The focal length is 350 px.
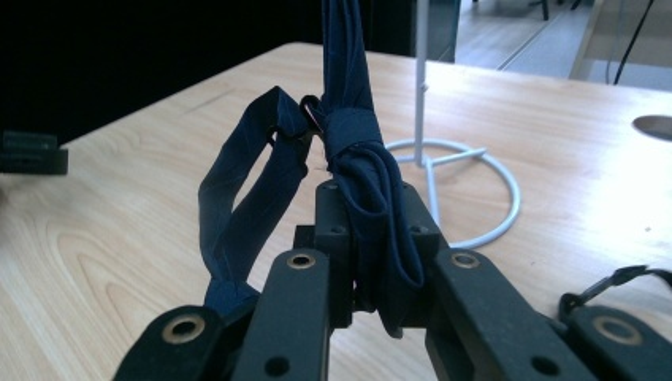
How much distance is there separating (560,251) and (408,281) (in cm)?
19.3

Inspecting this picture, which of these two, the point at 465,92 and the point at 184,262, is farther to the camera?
the point at 465,92

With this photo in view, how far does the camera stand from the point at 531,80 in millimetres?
414

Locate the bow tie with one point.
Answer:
(360, 159)

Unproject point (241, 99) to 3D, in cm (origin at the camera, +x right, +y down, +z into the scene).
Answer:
(-12.5, -12.4, 46.2)

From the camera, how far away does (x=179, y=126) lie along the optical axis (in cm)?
41.7

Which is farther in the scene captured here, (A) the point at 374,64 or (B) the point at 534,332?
(A) the point at 374,64

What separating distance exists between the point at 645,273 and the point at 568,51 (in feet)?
8.063

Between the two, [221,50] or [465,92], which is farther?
[221,50]

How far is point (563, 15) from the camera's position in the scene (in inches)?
104.17

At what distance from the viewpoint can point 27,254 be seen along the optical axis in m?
0.271

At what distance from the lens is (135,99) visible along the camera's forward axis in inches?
40.31

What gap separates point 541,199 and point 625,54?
1.274 metres

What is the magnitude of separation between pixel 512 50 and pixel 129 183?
249.8cm

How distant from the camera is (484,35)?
2517 mm

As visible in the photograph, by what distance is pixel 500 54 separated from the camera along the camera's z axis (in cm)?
218.5

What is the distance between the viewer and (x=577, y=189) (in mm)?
260

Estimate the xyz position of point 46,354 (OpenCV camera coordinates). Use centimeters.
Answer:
(-17.0, 9.6, 20.2)
